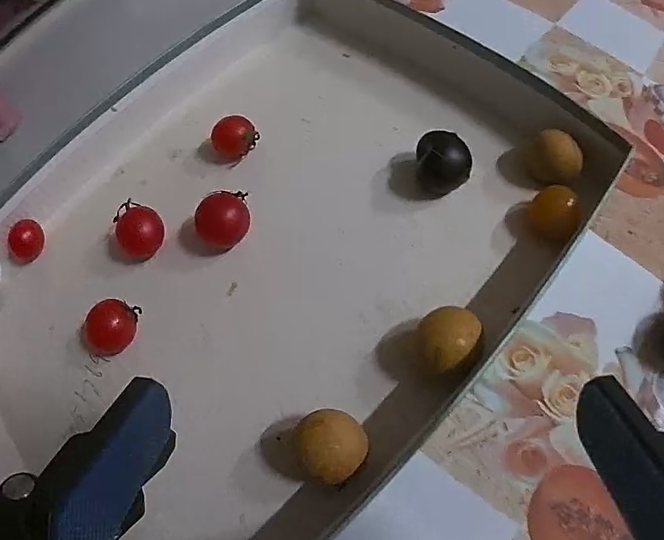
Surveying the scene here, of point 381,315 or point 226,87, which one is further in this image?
point 226,87

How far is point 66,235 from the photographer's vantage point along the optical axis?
22.2 cm

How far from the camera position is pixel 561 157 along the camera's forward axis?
0.190 metres

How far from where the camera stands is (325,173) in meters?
0.219

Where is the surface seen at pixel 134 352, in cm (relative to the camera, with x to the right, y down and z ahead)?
(-8.4, 3.5, 19.1)

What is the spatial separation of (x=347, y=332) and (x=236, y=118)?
0.111m

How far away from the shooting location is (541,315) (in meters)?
0.187

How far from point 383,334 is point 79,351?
134 mm

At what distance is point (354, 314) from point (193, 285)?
7.0 centimetres

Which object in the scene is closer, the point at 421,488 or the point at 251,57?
the point at 421,488

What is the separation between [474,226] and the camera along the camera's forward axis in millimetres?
201

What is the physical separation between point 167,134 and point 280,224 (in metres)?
0.090

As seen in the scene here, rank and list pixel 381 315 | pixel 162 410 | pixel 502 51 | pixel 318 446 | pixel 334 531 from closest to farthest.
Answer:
pixel 162 410, pixel 334 531, pixel 318 446, pixel 381 315, pixel 502 51

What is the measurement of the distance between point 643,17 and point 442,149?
0.225 metres

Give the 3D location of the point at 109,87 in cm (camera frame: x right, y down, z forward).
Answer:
(-58.3, -45.7, 109.1)

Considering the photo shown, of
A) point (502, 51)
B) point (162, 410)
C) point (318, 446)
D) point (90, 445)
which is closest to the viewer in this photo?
point (90, 445)

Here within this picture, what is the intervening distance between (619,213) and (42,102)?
54.40 inches

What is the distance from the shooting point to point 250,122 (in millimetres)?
217

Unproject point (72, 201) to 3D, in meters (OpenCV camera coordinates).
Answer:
(-0.140, -0.035, 0.231)

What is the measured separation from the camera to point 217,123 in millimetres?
217

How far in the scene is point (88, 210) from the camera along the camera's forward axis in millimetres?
227

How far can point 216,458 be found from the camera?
17.1cm
